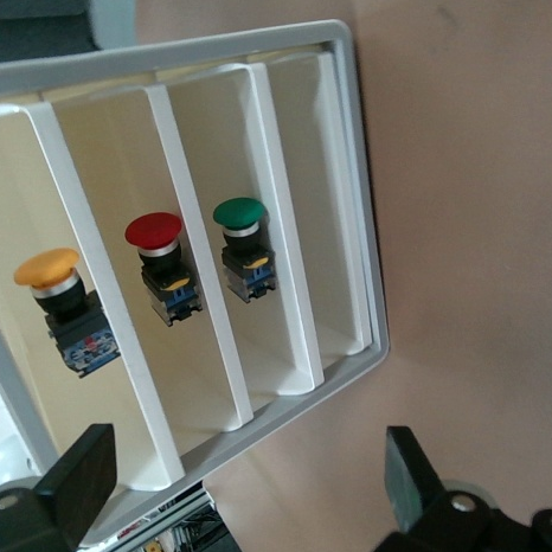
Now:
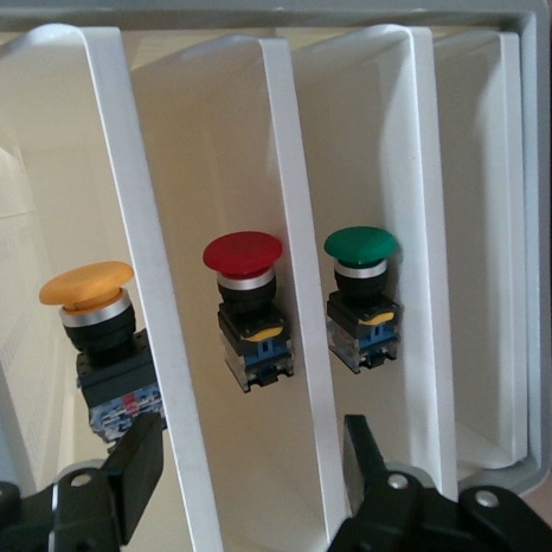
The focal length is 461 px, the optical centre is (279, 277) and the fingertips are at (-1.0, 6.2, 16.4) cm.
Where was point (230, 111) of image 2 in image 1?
[129, 125]
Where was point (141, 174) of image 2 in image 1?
[80, 196]
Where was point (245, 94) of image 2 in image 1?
[139, 117]
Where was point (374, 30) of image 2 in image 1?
[225, 67]
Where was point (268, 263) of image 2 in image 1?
[172, 236]
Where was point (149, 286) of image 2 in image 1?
[95, 265]
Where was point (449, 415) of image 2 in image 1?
[310, 323]
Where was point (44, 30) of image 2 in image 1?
out of view
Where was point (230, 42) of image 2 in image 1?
[123, 90]
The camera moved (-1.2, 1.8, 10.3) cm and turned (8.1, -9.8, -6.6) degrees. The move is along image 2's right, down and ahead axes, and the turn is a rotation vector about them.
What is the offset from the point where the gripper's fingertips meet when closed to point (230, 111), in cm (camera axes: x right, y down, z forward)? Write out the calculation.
In image 1: (129, 125)
Lens distortion: small
Corrected for the turn = (129, 125) rotated by (-8.1, 9.8, 6.6) degrees = (229, 188)
Shift in y = 188 - 111 = 77 px
Pixels from centre = 188 - 277 = -89 px
Depth = (focal length · move down - pixels from centre · move ahead) / shift = (461 · 1.8 - (-89) · 10.3) / 77 = (829.8 - (-916.7)) / 77 = 1746.5 / 77 = 22.7 cm
Right of the camera = (x - centre x) · depth / focal length = (230 - 279) · 22.7 / 461 = -2.4 cm
Down from the camera = (y - centre y) · depth / focal length = (111 - 277) · 22.7 / 461 = -8.2 cm
Offset = (right, down, depth) - fingertips = (-2.4, -8.2, 22.7) - (-1.0, 6.2, 16.4) = (-1.4, -14.4, 6.3) cm
If I closed now, would that point be between the fingertips? no
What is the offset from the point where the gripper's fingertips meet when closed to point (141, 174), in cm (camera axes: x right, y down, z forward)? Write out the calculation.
In image 1: (80, 196)
Lens distortion: small
Corrected for the turn = (80, 196) rotated by (-8.1, 9.8, 6.6) degrees = (176, 248)
Shift in y = 248 - 174 = 74 px
Pixels from centre = 248 - 277 = -29 px
Depth = (focal length · move down - pixels from centre · move ahead) / shift = (461 · 1.8 - (-29) · 10.3) / 74 = (829.8 - (-298.7)) / 74 = 1128.5 / 74 = 15.2 cm
Right of the camera = (x - centre x) · depth / focal length = (141 - 279) · 15.2 / 461 = -4.6 cm
Down from the camera = (y - centre y) · depth / focal length = (174 - 277) · 15.2 / 461 = -3.4 cm
Offset = (right, down, depth) - fingertips = (-4.6, -3.4, 15.2) - (-1.0, 6.2, 16.4) = (-3.6, -9.6, -1.2) cm
If I closed now, would that point be between the fingertips? no
